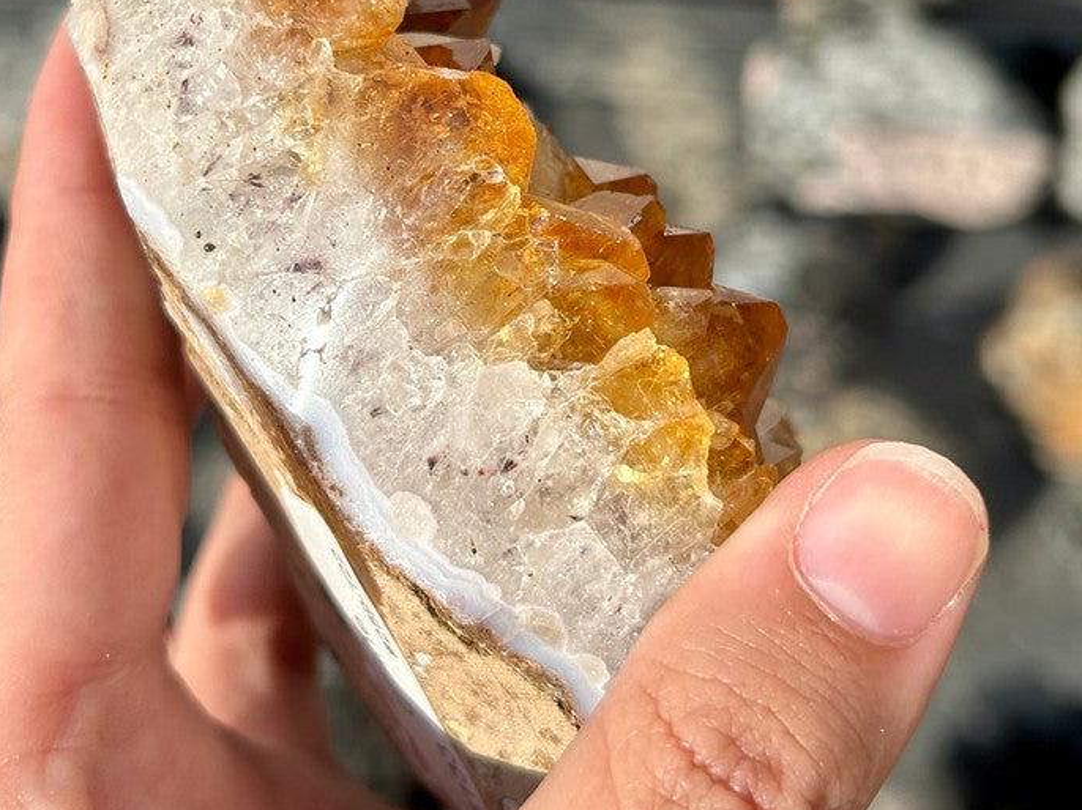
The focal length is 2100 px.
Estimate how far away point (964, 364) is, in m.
0.449
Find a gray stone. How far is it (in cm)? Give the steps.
Position in the image: (893, 126)
Opposite edges: (742, 89), (1051, 161)
Apparent size = sqrt((1051 - 742)**2 + (161 - 89)**2) = 317 px
Physical size ~ 6.8 cm
Distance from the camera = focal length * physical size / apparent size = 2100 * 6.8 / 317 = 45.0 cm
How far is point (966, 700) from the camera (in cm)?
42.4
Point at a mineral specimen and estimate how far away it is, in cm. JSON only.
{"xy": [417, 259], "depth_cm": 19.0}
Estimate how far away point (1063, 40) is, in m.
0.470
